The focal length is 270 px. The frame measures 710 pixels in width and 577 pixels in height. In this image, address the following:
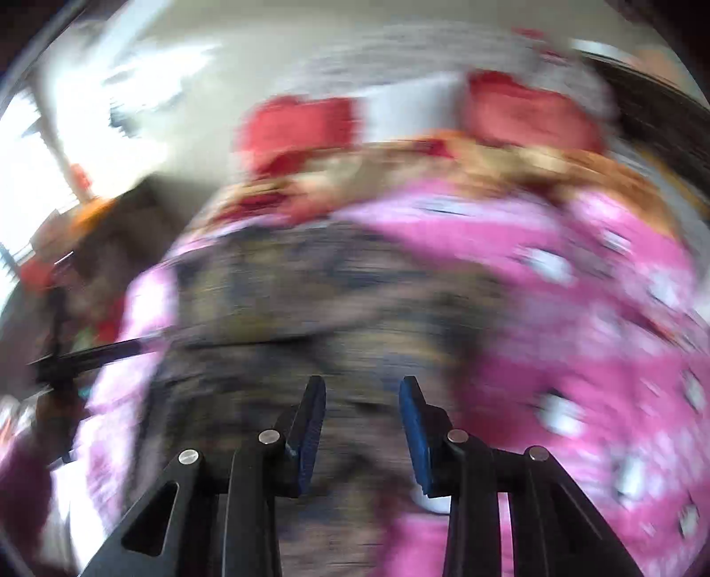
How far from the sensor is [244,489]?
54 millimetres

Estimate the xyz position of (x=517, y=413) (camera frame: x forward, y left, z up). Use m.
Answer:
(0.176, -0.124, -0.077)

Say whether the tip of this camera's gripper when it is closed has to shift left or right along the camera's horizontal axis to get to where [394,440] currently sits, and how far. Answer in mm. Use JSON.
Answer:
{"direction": "right", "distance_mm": 24}

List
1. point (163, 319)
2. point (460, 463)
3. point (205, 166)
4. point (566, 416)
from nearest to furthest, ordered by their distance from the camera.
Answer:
point (460, 463), point (566, 416), point (163, 319), point (205, 166)

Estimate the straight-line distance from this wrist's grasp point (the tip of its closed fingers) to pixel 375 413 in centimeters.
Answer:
6.8

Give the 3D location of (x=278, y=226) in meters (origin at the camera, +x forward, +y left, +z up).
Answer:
(0.360, 0.111, 0.124)

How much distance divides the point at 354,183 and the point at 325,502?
35.5 centimetres

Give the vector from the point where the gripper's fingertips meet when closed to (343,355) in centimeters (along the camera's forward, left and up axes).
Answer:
(9.7, 1.3, 0.3)

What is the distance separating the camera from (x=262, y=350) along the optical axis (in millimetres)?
266

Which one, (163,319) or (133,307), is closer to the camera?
(163,319)

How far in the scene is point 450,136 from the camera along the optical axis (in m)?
0.33

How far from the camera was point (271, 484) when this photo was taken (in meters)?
0.06

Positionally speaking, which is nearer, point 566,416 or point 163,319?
point 566,416

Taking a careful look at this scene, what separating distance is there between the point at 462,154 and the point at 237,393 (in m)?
0.41

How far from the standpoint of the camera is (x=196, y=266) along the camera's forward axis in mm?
351

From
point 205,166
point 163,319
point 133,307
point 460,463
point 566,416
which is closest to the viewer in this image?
point 460,463

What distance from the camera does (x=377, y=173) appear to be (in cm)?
34.0

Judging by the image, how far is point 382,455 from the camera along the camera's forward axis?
172mm

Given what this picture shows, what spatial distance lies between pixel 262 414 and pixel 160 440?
159mm

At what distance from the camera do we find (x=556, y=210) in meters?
0.32

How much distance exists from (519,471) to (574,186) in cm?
44.2

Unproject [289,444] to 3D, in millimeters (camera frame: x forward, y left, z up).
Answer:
(74, 20, -39)

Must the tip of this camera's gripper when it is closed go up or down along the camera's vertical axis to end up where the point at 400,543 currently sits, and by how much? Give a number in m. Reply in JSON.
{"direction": "down", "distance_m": 0.128}

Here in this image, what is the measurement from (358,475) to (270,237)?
0.30 metres

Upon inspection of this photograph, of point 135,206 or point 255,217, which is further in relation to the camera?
point 135,206

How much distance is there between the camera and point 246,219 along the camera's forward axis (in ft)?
1.30

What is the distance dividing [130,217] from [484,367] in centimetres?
235.4
